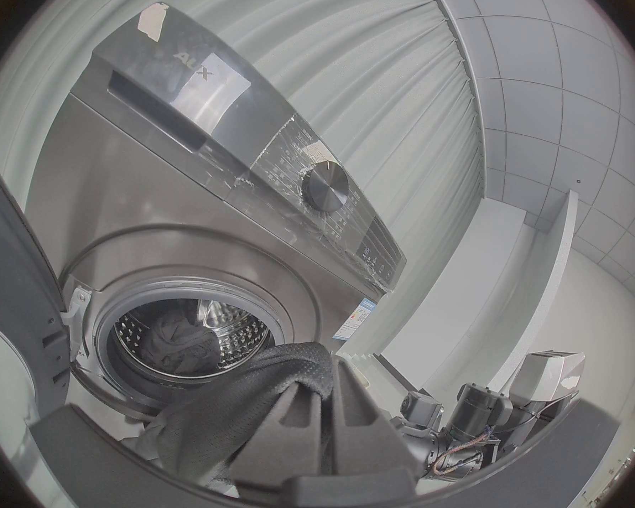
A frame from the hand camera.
Compute the depth of the spot at pixel (409, 243) in camera coordinates.
Answer: Approx. 140.8 cm.
Compute the depth of the spot at pixel (404, 184) in camera coordinates.
Answer: Approx. 109.7 cm.
Compute the depth of the spot at pixel (394, 179) in camera coordinates.
Answer: Approx. 103.4 cm.
Compute the depth of the spot at pixel (256, 123) in camera coordinates.
Answer: Approx. 15.0 cm.
Compute the depth of the spot at pixel (416, 216) in camera coordinates.
Answer: Approx. 131.5 cm.
Compute the depth of the spot at pixel (466, 374) in camera coordinates.
Answer: Approx. 162.1 cm.
Range to the spot at pixel (405, 197)?
Answer: Approx. 115.6 cm.
